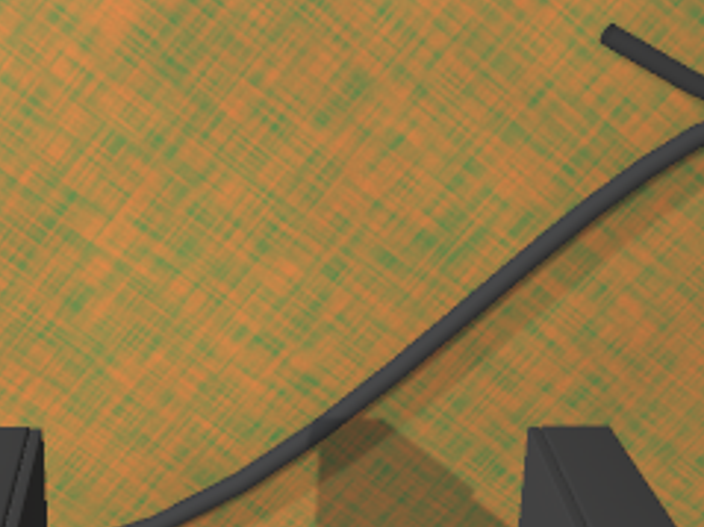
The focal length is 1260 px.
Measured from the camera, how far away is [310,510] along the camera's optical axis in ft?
0.91

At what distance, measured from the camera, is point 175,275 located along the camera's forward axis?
0.835 ft

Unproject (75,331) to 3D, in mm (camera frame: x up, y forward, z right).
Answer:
(-14, 256, -57)

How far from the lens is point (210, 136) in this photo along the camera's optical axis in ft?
0.80

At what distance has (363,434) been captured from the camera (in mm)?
273

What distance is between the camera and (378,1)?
0.24 metres

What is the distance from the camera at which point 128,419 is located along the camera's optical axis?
0.869 ft

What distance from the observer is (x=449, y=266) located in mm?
261

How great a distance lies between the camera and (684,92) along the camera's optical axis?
0.25m

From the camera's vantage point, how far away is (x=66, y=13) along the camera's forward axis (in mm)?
232
